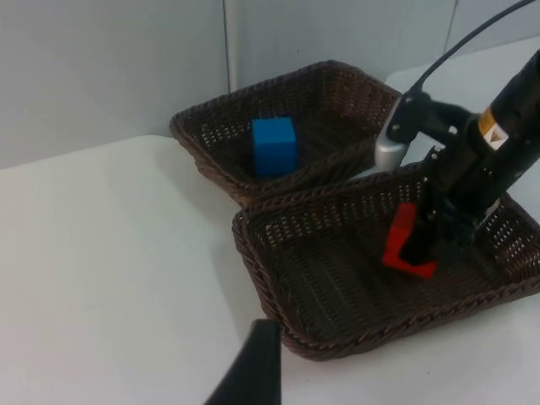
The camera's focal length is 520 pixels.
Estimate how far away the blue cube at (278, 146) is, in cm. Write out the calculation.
Physical size ≈ 5.1 cm
Opposite edges: (253, 148), (295, 145)
Size in the image = sqrt((295 - 253)^2 + (148 - 145)^2) = 42 px
Depth = focal length * physical size / size in the image = 520 * 5.1 / 42 = 63.1 cm
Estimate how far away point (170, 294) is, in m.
0.537
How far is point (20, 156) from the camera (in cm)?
67.9
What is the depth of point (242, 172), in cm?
65.6
